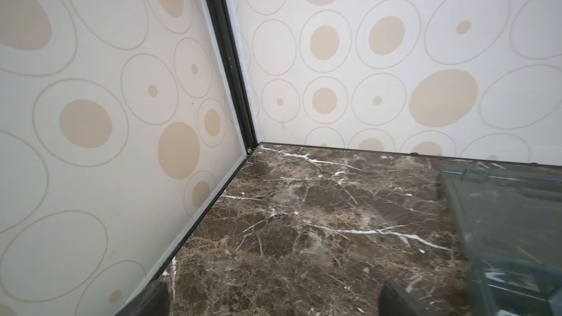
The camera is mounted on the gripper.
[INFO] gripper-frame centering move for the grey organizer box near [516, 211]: 36.4 cm right; 10.3 cm down
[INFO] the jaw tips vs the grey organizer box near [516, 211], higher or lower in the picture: lower
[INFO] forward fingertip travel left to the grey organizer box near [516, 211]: 19.2 cm
